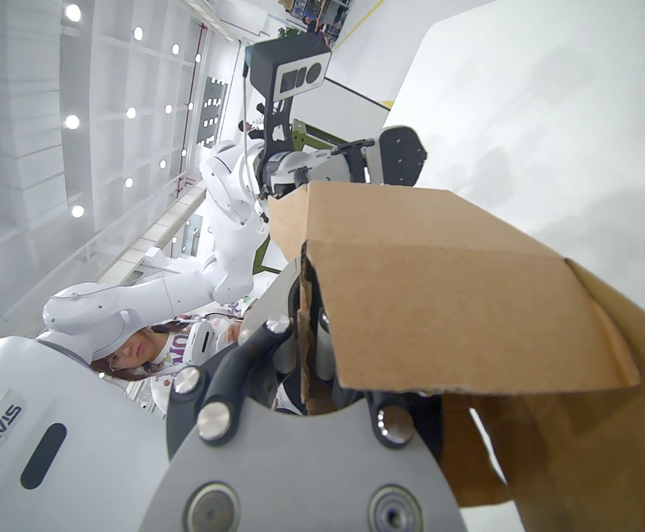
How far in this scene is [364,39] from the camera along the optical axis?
2.572m

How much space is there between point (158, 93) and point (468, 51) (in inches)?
253.30

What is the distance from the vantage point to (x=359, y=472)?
0.150 feet

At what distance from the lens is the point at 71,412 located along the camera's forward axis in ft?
0.875

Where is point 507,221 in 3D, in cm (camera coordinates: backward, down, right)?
(-22.5, -2.8, 18.9)

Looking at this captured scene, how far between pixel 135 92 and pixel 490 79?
6.038 m

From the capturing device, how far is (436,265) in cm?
6.5

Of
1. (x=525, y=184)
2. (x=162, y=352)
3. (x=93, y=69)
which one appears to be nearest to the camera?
(x=525, y=184)

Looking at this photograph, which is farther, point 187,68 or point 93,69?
point 187,68

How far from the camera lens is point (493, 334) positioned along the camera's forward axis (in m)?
0.052

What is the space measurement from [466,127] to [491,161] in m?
0.074

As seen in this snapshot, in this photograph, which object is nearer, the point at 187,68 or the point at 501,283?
the point at 501,283

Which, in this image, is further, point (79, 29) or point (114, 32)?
point (114, 32)

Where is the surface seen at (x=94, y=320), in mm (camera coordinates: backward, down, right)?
(-395, 122, -382)

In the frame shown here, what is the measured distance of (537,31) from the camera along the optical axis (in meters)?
0.224

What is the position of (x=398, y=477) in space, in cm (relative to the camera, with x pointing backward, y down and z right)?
(-4.4, 4.5, 1.7)

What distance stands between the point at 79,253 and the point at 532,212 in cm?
593.9

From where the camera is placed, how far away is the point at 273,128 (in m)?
0.257

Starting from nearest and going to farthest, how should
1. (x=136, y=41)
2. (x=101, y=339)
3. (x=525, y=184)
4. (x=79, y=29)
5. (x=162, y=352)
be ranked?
(x=525, y=184)
(x=101, y=339)
(x=162, y=352)
(x=79, y=29)
(x=136, y=41)

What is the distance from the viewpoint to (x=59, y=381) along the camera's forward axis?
0.281 metres

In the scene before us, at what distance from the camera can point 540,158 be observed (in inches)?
8.08

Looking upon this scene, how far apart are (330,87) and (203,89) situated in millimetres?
5904

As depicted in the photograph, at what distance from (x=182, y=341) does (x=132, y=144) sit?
18.232 ft
